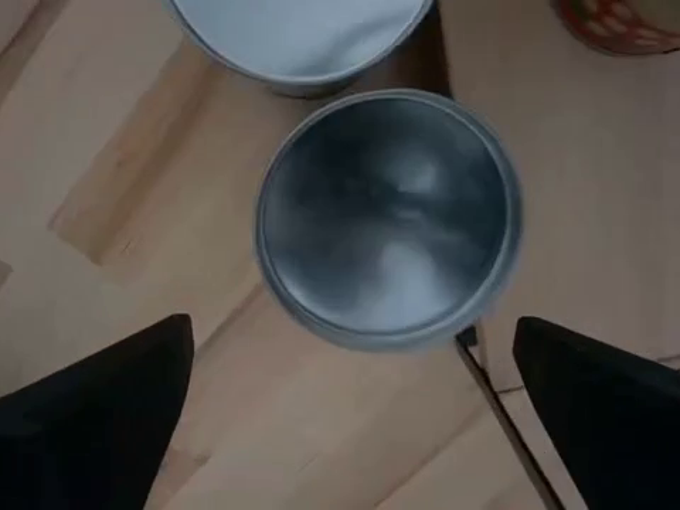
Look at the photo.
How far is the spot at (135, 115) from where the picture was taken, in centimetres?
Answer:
Depth: 18.1cm.
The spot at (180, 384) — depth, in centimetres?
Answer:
Its depth is about 9.4cm.
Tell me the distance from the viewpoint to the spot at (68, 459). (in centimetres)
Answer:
About 5.7cm from the camera.
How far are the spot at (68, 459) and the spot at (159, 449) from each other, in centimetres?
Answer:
Somewhere around 3.0cm.
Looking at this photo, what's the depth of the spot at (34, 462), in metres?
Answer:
0.051m, roughly.
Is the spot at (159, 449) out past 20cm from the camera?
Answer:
No.
